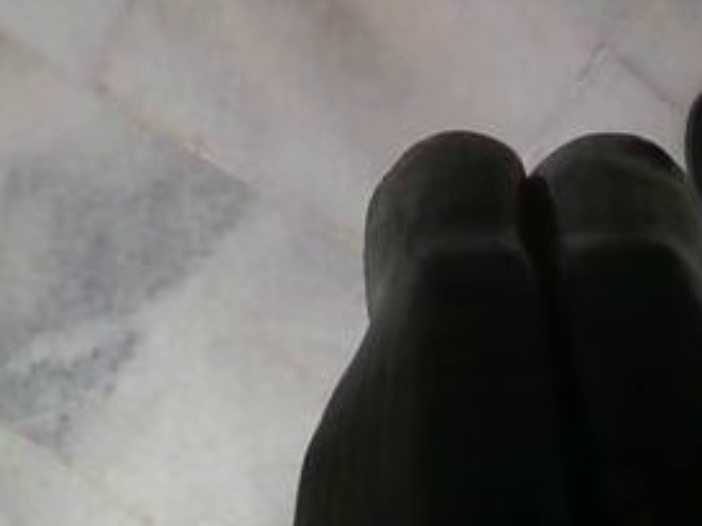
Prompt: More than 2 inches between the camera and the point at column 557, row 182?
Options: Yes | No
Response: Yes

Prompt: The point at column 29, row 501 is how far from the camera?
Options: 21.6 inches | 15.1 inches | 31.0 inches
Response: 31.0 inches

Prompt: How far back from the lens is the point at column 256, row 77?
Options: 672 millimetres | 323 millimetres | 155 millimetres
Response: 672 millimetres

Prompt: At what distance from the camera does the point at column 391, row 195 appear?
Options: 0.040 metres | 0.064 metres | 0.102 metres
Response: 0.102 metres

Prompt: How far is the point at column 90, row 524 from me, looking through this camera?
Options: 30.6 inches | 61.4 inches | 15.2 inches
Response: 30.6 inches

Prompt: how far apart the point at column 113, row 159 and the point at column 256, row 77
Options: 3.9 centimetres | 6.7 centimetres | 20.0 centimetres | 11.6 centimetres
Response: 11.6 centimetres

